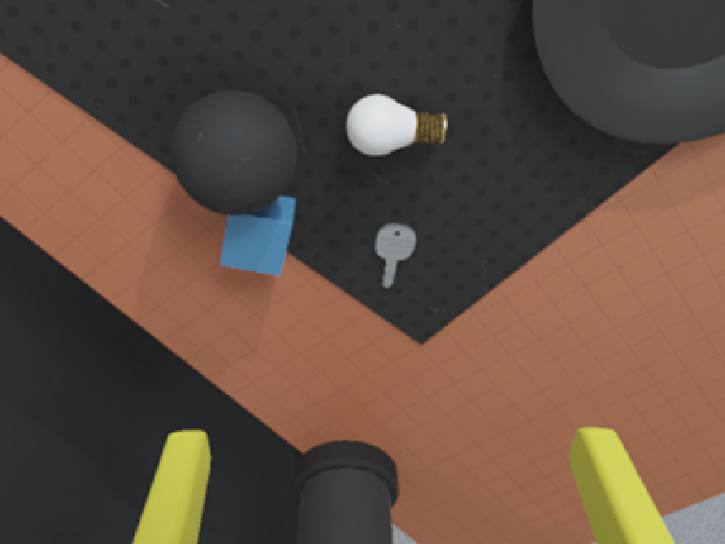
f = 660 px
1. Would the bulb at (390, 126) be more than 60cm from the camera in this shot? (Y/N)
N.
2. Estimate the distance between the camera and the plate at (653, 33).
The plate at (653, 33) sits about 34.9cm away.
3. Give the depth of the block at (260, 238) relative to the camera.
Estimated at 38.8cm.
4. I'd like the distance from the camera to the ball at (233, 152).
Roughly 31.8cm from the viewpoint.
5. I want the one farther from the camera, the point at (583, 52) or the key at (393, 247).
The key at (393, 247) is more distant.
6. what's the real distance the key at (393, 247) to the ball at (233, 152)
It comes to 14.2cm.
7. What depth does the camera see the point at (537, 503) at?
The camera is 60.2cm from the point at (537, 503).
